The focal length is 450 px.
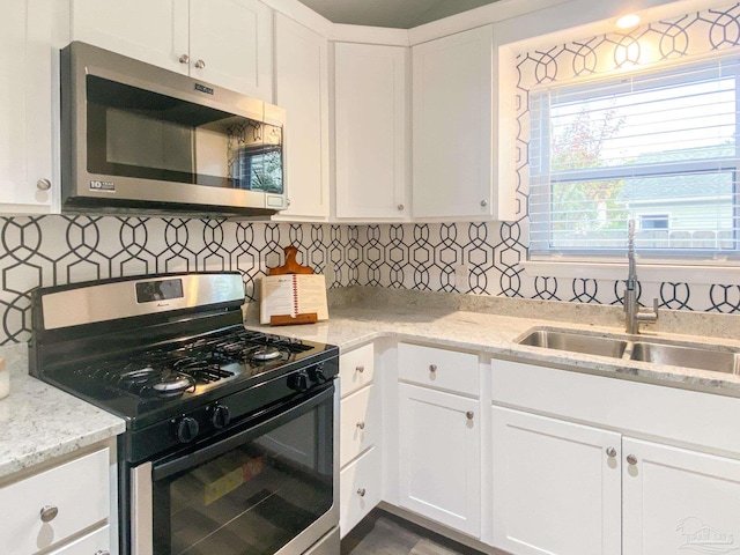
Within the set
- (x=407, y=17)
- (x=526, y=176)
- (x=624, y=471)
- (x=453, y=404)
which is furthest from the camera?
(x=407, y=17)

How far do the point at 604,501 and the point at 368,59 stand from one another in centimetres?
211

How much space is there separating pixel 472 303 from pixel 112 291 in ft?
5.46

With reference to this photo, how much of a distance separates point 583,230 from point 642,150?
41 centimetres

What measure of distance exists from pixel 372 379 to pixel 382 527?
708 mm

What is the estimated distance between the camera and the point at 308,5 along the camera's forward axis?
2.42m

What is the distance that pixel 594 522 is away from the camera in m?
1.53

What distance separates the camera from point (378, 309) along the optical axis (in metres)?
2.54

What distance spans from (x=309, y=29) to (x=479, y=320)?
1.56 metres

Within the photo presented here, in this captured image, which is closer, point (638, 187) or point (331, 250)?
point (638, 187)

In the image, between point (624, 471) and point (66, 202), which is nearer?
point (66, 202)

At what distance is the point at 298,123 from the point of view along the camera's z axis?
199 cm

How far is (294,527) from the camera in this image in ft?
4.90

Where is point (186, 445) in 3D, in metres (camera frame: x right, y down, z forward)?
(-0.47, 0.43, 1.15)

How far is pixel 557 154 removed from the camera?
2.16 metres

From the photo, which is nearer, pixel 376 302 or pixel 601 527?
pixel 601 527

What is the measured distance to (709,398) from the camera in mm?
1331

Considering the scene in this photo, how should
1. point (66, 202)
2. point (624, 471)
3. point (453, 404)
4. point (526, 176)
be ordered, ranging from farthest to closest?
point (526, 176) → point (453, 404) → point (624, 471) → point (66, 202)

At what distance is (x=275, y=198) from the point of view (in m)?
1.73

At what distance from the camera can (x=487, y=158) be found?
203 cm

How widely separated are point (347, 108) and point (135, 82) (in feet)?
3.60

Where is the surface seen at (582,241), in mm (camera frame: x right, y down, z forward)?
(1004, -172, 2119)

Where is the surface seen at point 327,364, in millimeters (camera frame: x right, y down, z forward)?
(-151, 312, 1601)
